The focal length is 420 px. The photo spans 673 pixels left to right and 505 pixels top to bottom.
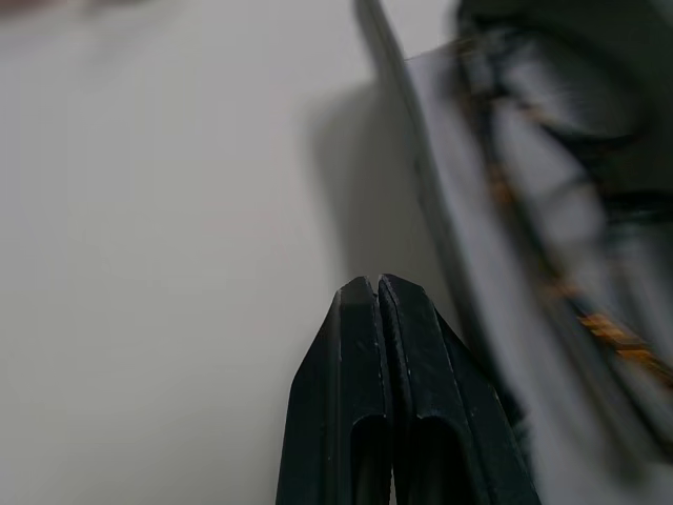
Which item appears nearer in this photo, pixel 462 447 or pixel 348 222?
pixel 462 447

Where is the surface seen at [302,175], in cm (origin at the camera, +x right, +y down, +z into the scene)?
(-1.1, -2.7, 13.6)

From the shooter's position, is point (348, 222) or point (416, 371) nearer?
point (416, 371)

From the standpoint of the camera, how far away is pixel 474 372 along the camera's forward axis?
6.6 centimetres

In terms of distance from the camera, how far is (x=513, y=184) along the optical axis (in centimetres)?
11.0

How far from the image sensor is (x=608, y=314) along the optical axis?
0.090 meters

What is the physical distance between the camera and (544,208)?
10.7 cm

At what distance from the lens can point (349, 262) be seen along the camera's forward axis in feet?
0.396

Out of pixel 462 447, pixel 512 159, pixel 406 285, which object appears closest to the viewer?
pixel 462 447

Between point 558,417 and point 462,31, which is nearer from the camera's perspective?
point 558,417

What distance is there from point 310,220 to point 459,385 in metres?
0.079

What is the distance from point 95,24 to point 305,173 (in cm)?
15.3

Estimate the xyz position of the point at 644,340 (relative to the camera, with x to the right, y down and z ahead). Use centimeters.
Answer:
(6.5, 1.8, 8.6)

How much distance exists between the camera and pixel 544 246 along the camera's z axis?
103 mm

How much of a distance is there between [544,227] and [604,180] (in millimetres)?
19

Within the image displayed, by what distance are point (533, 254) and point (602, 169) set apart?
28mm

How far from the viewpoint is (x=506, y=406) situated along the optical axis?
8.2 centimetres

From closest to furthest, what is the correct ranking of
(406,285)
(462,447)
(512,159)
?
(462,447) → (406,285) → (512,159)

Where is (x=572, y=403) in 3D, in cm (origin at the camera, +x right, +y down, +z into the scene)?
(5.1, 3.2, 8.8)

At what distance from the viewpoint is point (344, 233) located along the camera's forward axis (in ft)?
0.409

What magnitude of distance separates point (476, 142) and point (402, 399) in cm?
8.2

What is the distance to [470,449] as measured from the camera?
0.180ft
